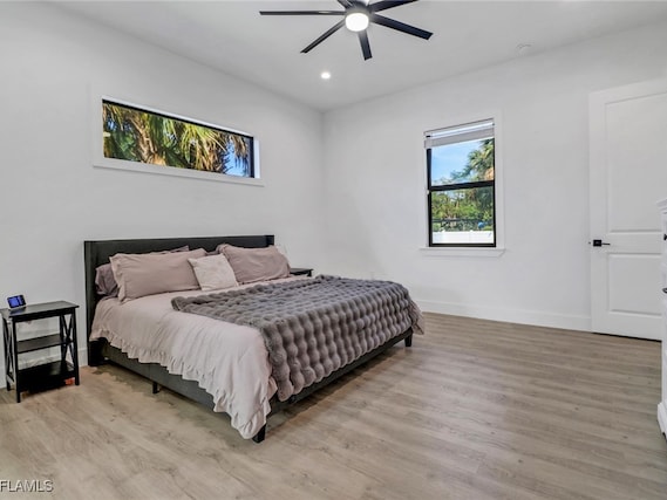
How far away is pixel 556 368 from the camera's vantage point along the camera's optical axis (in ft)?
8.65

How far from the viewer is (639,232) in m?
3.16

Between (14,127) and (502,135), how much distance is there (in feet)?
14.8

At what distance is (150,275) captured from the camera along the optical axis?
2.97 m

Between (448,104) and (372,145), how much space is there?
1.18m

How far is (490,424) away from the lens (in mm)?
1911

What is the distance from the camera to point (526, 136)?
3822mm

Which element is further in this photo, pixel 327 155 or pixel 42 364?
pixel 327 155

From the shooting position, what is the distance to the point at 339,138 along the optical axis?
5.45 m

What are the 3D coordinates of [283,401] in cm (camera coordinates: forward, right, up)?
(194, -27, -82)

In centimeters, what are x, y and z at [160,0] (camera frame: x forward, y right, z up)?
(288, -138, 199)

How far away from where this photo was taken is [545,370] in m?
2.60

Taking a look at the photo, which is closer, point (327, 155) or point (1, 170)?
point (1, 170)

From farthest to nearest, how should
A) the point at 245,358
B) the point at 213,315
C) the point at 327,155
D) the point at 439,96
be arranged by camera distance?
the point at 327,155 → the point at 439,96 → the point at 213,315 → the point at 245,358

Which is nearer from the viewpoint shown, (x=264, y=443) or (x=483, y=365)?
(x=264, y=443)

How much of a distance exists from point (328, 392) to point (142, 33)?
3.58 metres

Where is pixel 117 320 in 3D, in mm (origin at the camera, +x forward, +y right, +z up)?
(2735, -1622, -531)

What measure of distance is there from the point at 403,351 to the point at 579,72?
10.9 ft

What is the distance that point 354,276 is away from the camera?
535 cm

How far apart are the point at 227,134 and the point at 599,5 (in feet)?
12.7

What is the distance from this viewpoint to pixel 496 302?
13.4 feet

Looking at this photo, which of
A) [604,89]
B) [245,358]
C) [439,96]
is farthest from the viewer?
[439,96]

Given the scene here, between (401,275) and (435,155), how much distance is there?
1.68 metres
